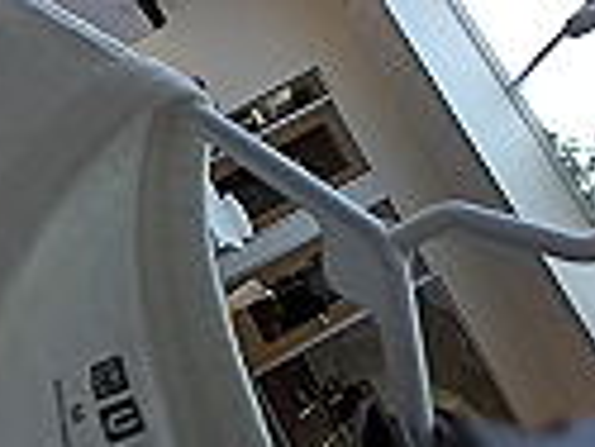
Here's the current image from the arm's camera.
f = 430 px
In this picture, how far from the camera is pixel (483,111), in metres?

The camera is 3.250 metres from pixel (483,111).

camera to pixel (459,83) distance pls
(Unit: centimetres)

Depth: 331.3 centimetres.

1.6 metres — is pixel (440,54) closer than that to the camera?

No.

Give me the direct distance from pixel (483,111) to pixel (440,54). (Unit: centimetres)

I get 57.9 centimetres.

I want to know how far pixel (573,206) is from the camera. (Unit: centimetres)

I'd say 305.4 centimetres.

